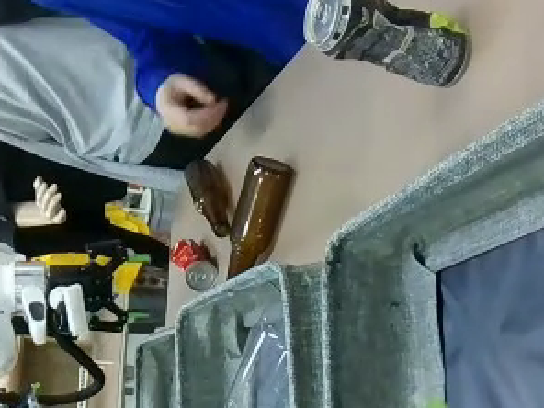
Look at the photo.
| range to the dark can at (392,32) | 50.3 cm. |
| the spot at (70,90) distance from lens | 120.2 cm. |
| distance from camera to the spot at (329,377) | 48.9 cm. |
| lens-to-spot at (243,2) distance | 80.1 cm. |
